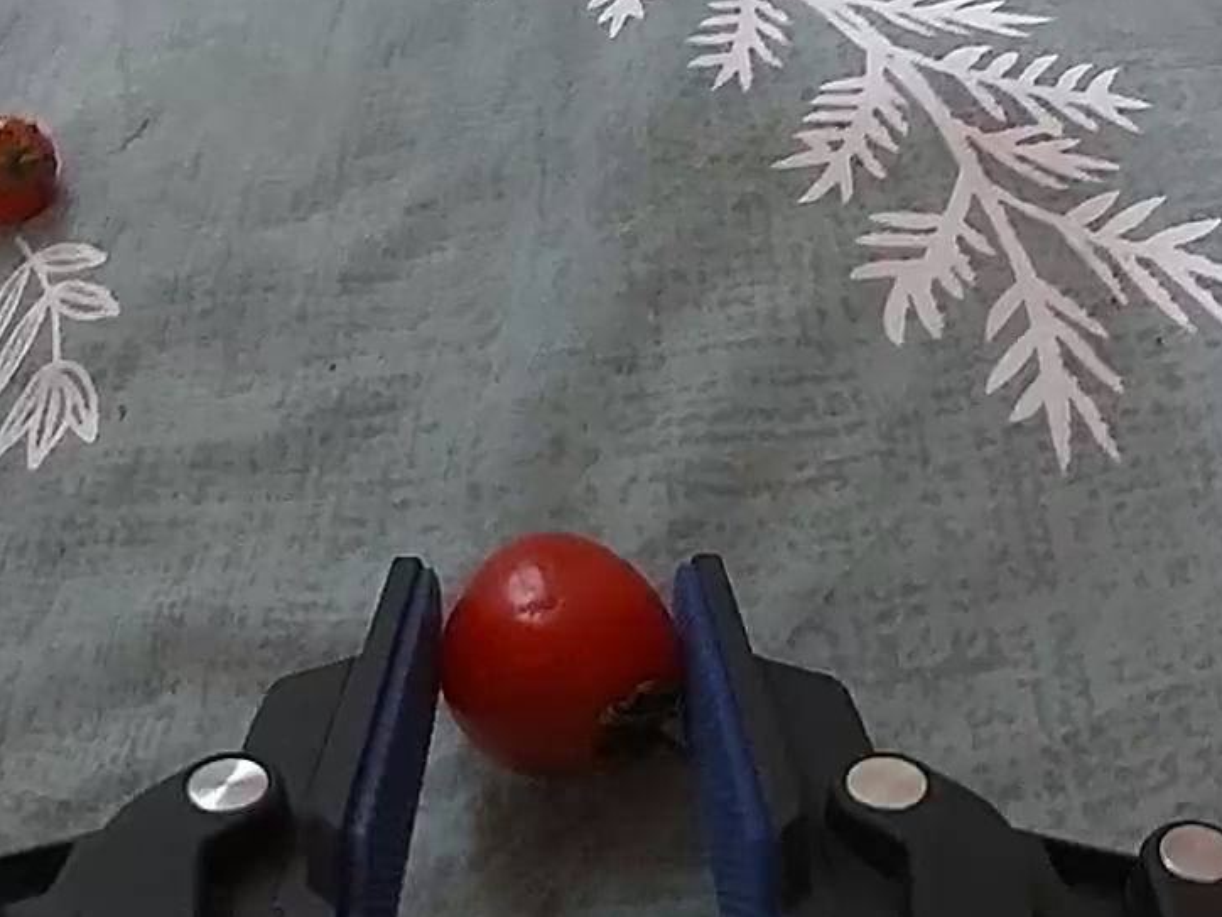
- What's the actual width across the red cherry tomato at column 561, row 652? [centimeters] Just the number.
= 2.7
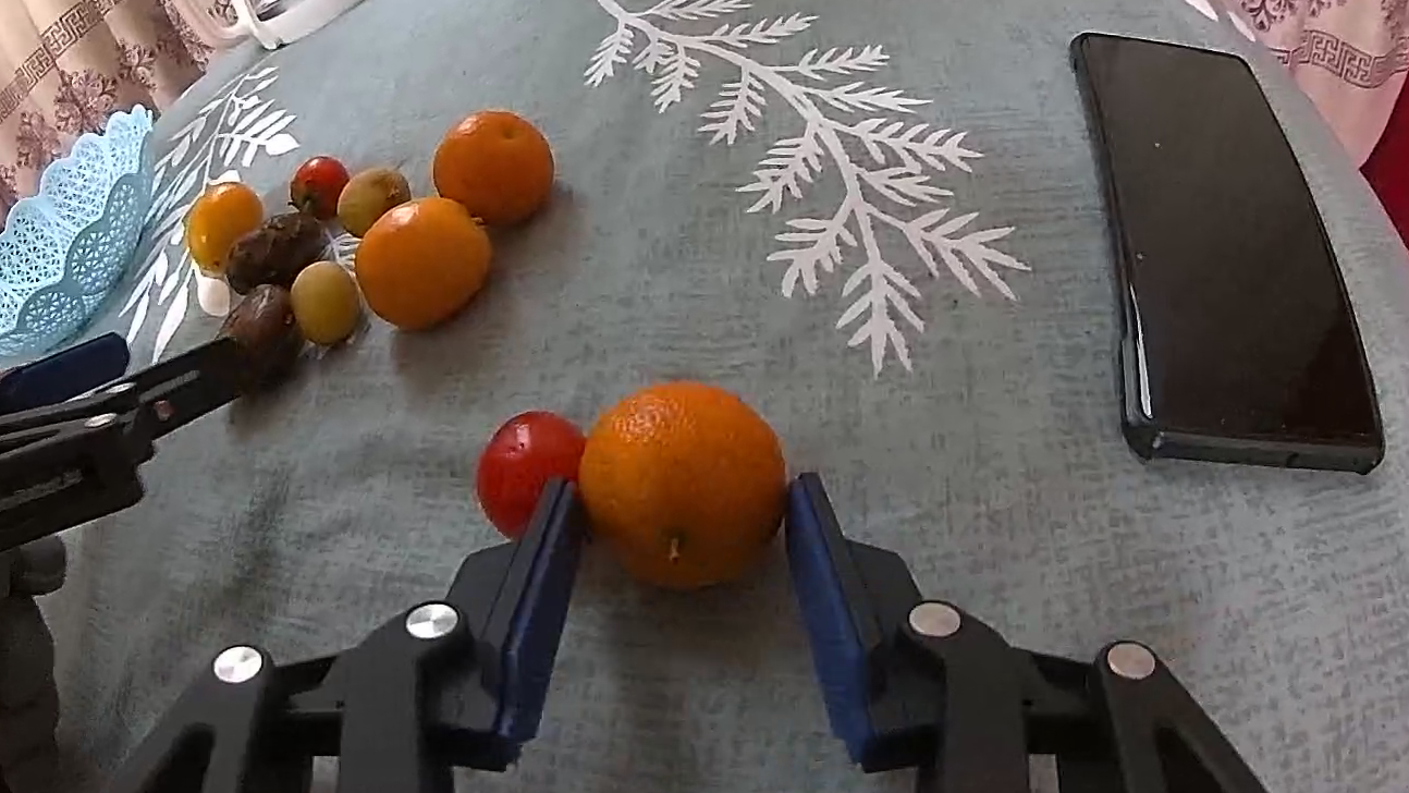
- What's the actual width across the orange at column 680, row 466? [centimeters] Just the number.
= 3.6
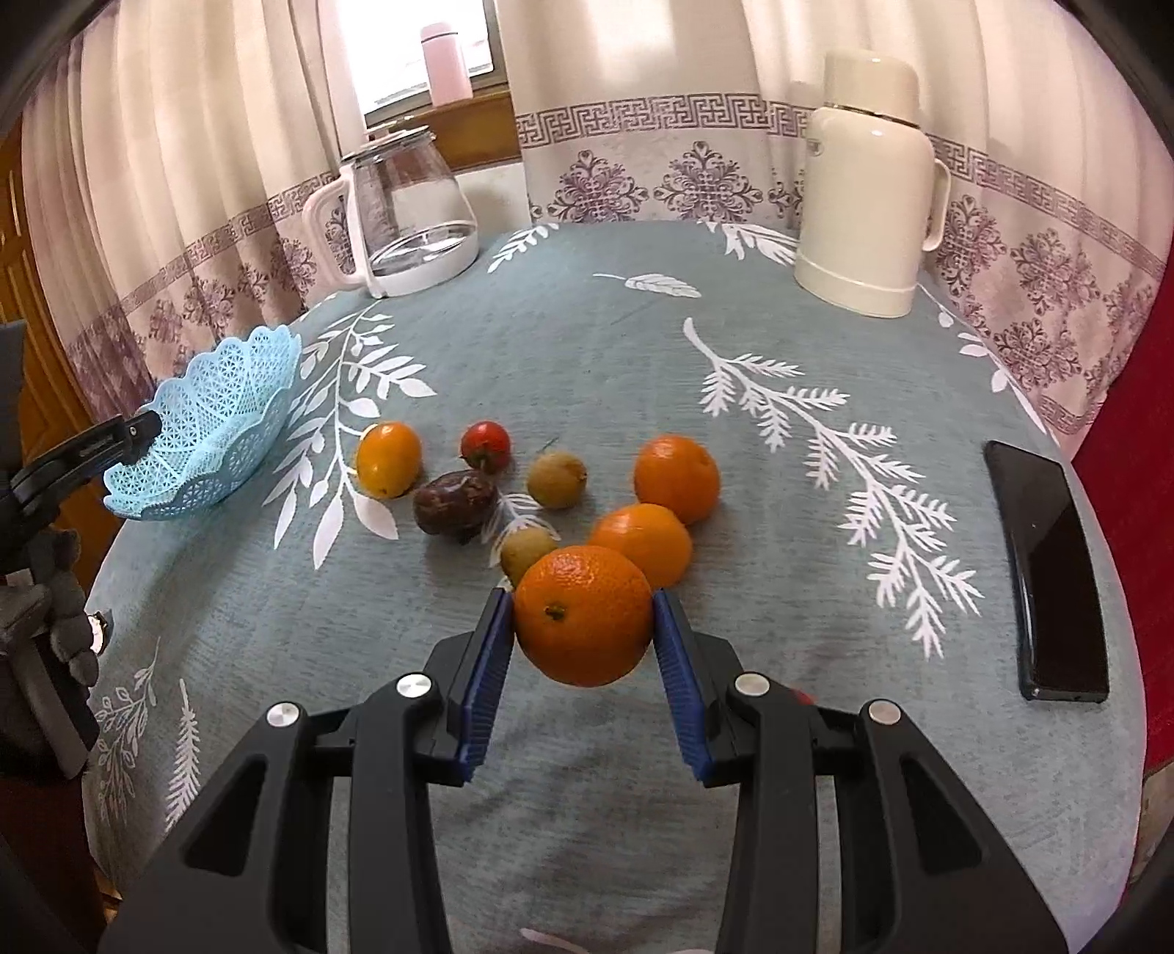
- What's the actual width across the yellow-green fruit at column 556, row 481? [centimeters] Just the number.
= 2.6
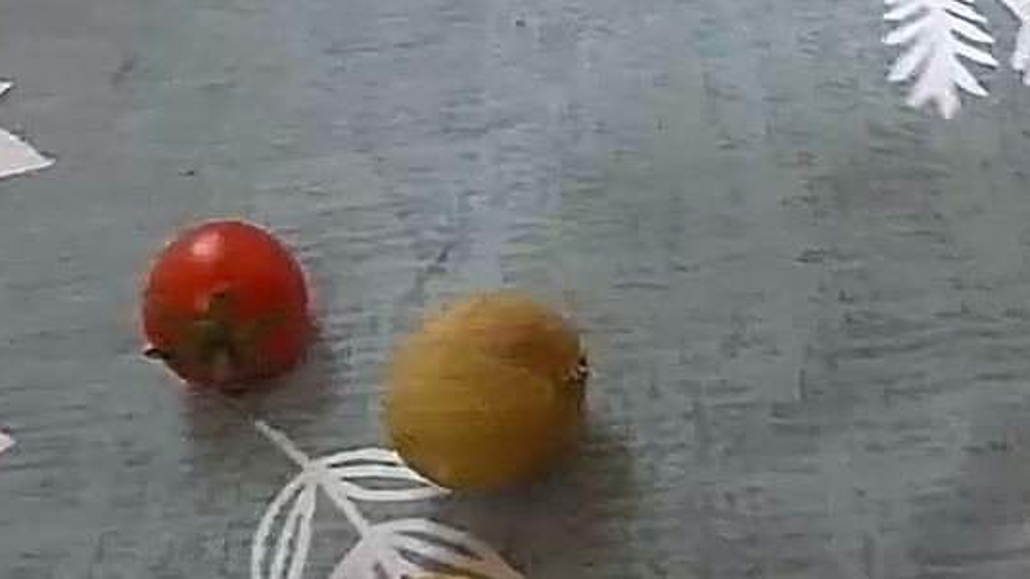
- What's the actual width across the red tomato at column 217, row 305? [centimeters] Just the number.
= 2.7
